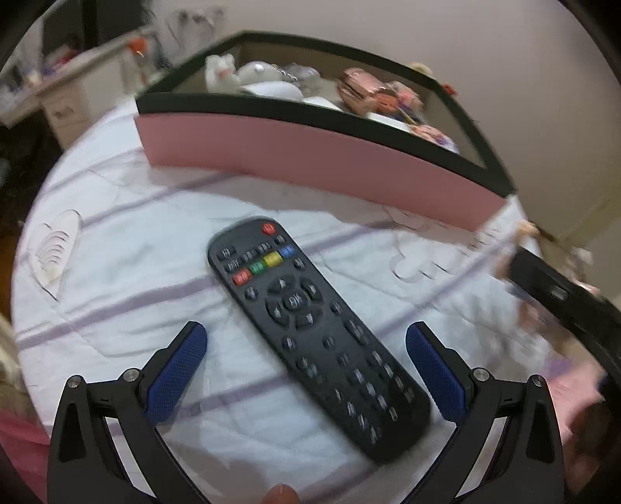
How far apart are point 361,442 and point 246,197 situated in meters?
0.15

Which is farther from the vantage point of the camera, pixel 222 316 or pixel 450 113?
pixel 450 113

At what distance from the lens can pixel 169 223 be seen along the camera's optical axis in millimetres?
124

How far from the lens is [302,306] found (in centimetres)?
10.8

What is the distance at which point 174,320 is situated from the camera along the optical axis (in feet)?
0.33

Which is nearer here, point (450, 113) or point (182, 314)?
point (182, 314)

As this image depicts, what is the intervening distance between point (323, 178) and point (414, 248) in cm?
7.6

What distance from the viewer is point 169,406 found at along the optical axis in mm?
64

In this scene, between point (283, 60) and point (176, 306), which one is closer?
point (176, 306)

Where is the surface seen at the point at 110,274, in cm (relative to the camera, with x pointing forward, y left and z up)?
(10.2, 11.0, -1.1)

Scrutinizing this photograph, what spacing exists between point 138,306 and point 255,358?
0.07 m

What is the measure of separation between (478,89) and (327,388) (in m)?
1.40

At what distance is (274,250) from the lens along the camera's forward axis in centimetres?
12.1

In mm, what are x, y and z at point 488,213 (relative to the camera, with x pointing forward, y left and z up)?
(150, -150, 33)

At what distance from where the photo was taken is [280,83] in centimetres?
12.8

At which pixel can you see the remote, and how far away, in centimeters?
(311, 333), 10.2 centimeters

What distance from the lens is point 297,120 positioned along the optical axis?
115mm

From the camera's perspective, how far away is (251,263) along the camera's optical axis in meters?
0.12
